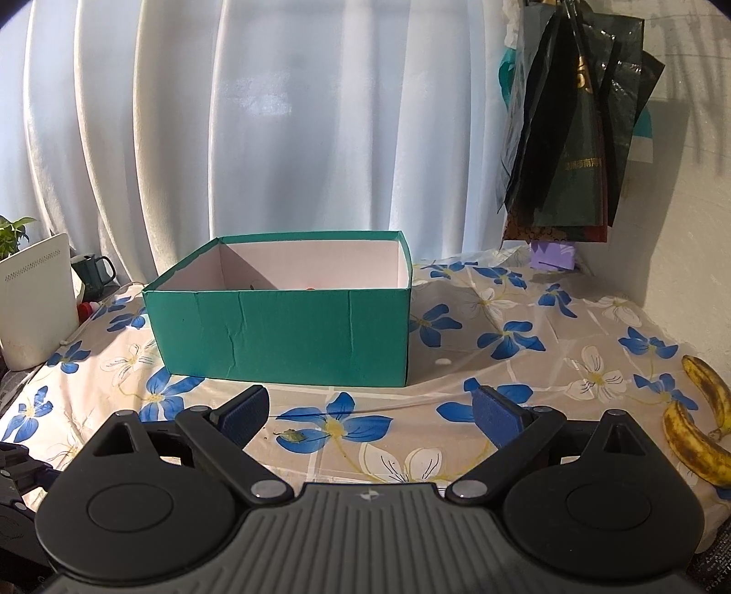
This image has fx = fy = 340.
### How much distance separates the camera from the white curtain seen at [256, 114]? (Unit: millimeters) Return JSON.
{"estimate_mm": 495}

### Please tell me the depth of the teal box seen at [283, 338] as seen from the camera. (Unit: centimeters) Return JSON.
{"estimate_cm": 31.9}

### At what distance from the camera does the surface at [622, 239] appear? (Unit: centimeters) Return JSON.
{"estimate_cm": 49.6}

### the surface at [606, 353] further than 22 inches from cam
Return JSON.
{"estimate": false}

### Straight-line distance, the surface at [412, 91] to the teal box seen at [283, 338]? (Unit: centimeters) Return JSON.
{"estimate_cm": 48.6}

